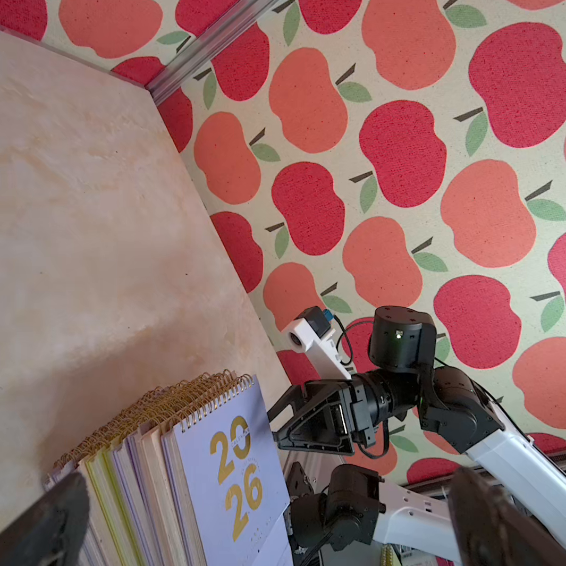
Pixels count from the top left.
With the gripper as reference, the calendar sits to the left.
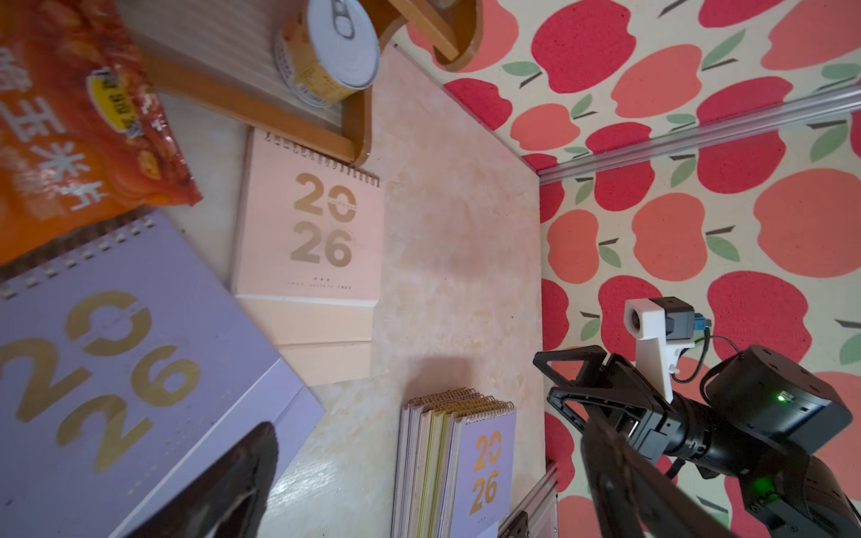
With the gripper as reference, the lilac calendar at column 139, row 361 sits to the left.
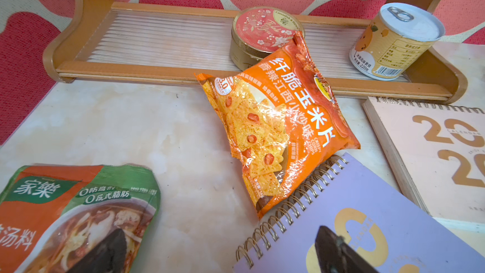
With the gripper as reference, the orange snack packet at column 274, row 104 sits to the right.
